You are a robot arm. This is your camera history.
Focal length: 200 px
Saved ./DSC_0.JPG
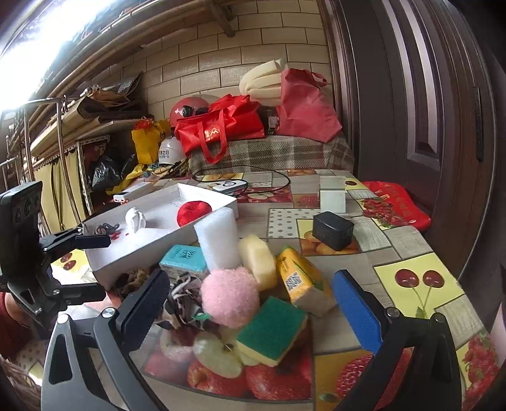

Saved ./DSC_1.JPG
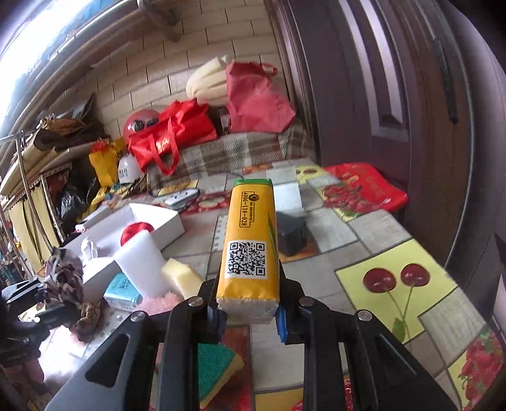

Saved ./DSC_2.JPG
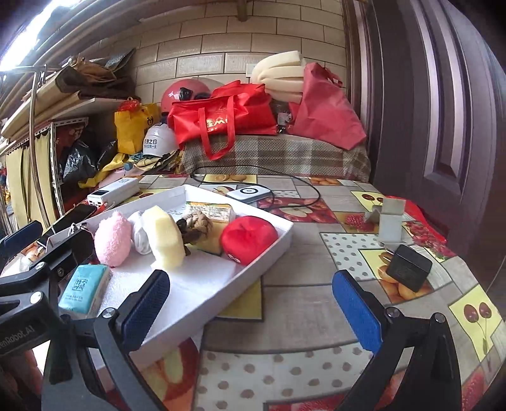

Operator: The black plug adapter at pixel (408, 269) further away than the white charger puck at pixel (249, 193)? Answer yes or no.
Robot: No
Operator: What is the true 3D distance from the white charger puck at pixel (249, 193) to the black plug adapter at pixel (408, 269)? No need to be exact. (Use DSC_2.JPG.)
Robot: About 14 inches
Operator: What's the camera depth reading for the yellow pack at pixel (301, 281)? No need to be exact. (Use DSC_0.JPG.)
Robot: About 6 inches
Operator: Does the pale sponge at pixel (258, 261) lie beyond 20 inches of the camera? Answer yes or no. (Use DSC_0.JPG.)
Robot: No
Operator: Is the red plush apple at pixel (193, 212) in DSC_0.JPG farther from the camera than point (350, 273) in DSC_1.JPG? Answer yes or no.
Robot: Yes
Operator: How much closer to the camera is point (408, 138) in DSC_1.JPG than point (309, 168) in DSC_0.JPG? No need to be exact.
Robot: 14 inches
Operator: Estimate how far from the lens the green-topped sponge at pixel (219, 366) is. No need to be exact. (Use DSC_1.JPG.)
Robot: About 4 inches
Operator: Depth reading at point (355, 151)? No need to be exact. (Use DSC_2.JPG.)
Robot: About 24 inches
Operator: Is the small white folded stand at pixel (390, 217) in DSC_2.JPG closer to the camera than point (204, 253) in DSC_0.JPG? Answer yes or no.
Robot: No
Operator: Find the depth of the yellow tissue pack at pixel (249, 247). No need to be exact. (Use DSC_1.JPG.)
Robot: About 3 inches
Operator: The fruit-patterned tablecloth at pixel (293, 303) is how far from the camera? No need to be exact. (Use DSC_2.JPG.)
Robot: About 7 inches
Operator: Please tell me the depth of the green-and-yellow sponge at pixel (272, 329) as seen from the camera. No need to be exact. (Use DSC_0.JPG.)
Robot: About 6 inches
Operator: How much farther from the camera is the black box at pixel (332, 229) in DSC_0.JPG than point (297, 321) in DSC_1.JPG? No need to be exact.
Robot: 8 inches
